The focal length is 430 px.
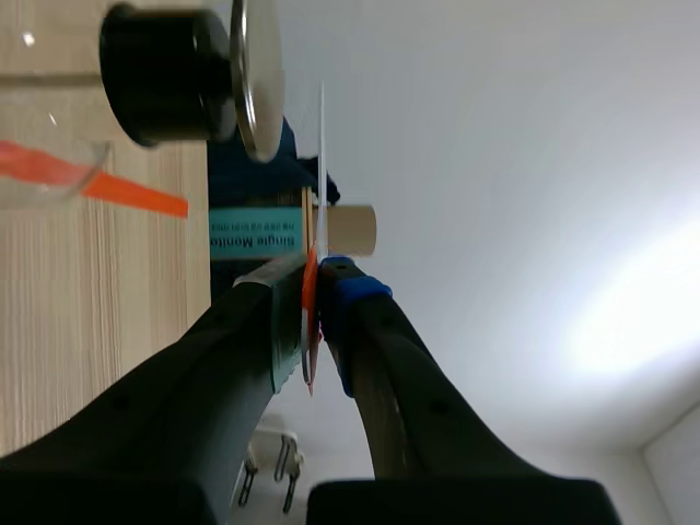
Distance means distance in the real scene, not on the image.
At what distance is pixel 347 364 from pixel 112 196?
0.278 meters

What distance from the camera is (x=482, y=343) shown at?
1519 millimetres

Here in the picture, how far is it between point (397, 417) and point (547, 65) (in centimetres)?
99.3

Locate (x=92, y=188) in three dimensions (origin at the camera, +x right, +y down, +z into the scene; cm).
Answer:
(-17.8, -4.8, 28.6)

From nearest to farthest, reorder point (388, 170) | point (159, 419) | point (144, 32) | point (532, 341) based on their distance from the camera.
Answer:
point (159, 419) → point (144, 32) → point (388, 170) → point (532, 341)

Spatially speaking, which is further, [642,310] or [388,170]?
[642,310]

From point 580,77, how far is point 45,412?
103.2 centimetres

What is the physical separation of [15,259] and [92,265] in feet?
0.210

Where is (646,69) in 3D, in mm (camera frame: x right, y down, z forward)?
(605, -398, 879)

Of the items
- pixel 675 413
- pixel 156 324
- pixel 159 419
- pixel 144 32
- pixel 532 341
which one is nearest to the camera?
pixel 159 419

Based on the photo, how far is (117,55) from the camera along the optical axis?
0.106 m

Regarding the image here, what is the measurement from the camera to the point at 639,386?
1687mm

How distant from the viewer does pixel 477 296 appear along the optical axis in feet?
4.417

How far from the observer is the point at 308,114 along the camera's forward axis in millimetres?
945

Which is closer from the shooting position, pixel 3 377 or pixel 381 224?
pixel 3 377

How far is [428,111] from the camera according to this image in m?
0.941

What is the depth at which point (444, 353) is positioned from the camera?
1564mm

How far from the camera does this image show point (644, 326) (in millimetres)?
1429

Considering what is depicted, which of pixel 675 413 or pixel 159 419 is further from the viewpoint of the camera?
pixel 675 413

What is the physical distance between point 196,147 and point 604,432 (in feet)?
7.251

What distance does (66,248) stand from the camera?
0.261 m

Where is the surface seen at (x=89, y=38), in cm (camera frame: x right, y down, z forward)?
(-6.9, -5.7, 10.8)

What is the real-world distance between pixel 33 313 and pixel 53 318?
1.6 cm
